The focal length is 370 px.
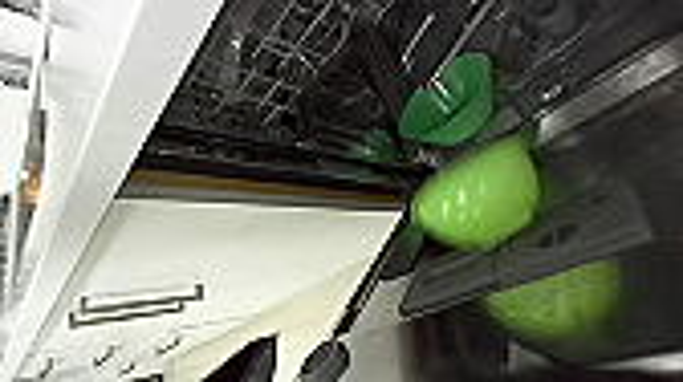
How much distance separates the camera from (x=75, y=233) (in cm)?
40.1

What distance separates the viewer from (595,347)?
0.520 feet

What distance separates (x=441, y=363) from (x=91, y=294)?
696mm

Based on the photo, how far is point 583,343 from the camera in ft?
0.54

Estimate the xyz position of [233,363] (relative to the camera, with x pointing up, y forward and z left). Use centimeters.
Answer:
(-4.9, 10.4, 3.0)

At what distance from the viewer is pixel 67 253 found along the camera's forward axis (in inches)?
17.19

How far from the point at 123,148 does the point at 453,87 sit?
2.263 ft

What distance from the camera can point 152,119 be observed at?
27.8 centimetres

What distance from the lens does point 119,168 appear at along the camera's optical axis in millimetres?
321

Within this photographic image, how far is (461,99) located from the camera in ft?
2.68

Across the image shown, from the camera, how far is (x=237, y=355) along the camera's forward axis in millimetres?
110

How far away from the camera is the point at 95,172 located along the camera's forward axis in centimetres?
31.5

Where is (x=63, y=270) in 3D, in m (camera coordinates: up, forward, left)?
(-0.104, 0.479, 0.362)

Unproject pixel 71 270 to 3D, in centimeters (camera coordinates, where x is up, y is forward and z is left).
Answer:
(-10.6, 49.1, 36.1)
